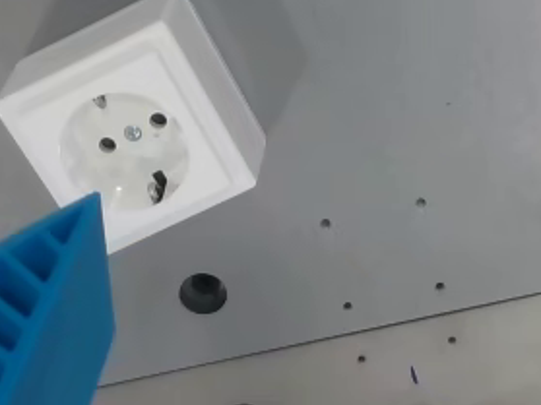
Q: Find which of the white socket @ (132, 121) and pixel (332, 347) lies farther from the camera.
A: Pixel (332, 347).
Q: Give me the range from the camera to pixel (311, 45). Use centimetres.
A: 40.5 cm.
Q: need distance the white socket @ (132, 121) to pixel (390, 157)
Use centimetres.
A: 9.7 cm.
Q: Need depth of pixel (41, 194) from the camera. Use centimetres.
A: 43.3 cm.
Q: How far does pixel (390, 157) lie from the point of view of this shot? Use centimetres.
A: 42.2 cm.
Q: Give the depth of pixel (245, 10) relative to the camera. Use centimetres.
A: 40.1 cm.
